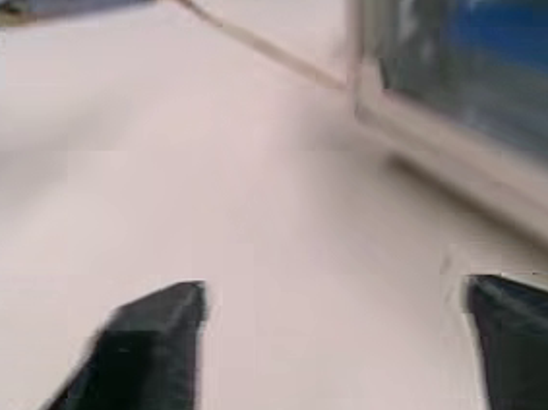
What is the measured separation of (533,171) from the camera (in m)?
0.307

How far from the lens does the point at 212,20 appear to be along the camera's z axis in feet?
2.275

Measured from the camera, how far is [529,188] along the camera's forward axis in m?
0.304

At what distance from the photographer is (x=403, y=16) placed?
37.6 centimetres

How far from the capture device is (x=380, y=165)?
40.6 cm

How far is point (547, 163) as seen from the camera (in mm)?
305

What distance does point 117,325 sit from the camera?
78 mm

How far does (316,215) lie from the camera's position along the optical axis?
0.362 meters

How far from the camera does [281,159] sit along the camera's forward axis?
0.421m

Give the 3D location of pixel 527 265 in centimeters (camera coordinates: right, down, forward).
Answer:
(10.4, 2.5, 30.7)

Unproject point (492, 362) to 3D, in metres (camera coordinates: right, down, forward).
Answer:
(0.026, 0.019, 0.089)

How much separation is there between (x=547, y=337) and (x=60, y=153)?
39.6 centimetres

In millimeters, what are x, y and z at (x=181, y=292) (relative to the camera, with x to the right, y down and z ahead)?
(-11, 10, 90)
